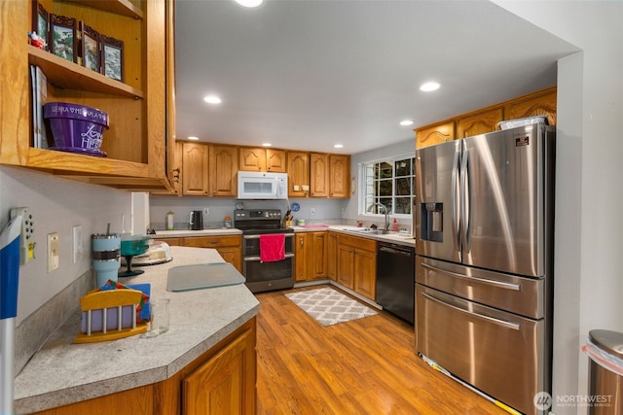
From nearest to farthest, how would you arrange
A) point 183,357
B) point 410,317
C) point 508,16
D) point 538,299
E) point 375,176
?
point 183,357, point 508,16, point 538,299, point 410,317, point 375,176

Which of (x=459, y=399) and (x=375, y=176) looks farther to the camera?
(x=375, y=176)

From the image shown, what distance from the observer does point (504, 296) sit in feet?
5.78

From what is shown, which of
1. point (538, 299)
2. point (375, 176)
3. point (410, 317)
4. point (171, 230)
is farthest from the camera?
point (375, 176)

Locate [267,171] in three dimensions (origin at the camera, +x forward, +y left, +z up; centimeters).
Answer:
(438, 68, 55)

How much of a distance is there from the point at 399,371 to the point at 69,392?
6.95 ft

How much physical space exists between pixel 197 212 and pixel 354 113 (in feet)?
8.68

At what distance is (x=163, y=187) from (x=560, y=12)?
7.19ft

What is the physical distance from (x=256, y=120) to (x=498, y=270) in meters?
2.46

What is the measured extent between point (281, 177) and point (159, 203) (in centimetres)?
179

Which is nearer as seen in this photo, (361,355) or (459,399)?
(459,399)

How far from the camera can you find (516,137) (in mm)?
1686

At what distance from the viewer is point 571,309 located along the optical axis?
5.20 feet

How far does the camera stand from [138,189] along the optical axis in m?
1.76

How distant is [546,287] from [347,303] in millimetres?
2290

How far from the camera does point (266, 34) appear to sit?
4.74 ft

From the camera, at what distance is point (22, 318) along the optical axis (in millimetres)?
717

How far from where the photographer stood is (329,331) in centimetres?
281

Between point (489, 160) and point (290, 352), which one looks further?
point (290, 352)

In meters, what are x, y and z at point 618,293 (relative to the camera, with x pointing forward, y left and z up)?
(1.75, -1.89, -0.53)

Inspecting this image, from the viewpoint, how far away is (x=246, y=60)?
67.4 inches

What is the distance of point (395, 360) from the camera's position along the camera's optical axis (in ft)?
7.61

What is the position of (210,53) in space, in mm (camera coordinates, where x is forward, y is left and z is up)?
(1635, 578, 882)
